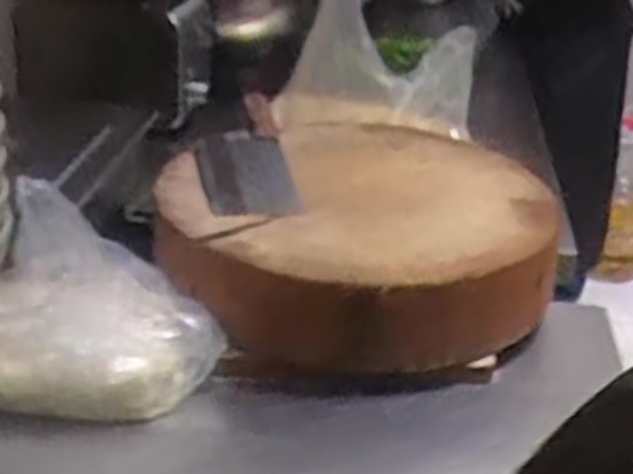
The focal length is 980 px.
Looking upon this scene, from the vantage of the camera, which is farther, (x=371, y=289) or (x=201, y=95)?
(x=201, y=95)

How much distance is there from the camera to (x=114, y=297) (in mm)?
829

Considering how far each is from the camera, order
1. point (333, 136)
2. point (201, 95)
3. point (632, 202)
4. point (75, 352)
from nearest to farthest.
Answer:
1. point (75, 352)
2. point (333, 136)
3. point (201, 95)
4. point (632, 202)

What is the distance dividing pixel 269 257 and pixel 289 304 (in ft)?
0.147

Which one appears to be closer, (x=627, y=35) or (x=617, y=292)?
(x=627, y=35)

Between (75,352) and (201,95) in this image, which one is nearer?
(75,352)

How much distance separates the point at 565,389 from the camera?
2.941 feet

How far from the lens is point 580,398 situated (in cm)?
89.8

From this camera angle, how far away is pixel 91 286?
829 millimetres

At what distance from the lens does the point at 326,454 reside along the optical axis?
0.790 metres

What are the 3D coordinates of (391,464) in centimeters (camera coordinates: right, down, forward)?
(6.0, 18.2, 77.7)

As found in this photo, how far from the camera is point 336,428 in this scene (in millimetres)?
820

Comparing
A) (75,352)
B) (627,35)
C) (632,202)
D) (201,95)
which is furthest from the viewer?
(632,202)

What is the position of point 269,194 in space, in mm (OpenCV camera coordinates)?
(-51, -47, 1073)

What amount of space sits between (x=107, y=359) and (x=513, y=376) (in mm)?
369

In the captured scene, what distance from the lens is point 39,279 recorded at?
84.2 centimetres

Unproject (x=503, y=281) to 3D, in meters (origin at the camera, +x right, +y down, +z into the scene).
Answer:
(0.168, 0.040, 0.877)

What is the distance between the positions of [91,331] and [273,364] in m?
0.165

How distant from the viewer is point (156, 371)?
0.820 meters

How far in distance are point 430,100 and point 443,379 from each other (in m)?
0.484

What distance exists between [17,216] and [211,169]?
25.2 centimetres

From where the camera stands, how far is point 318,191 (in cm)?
98.5

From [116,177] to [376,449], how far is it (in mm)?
431
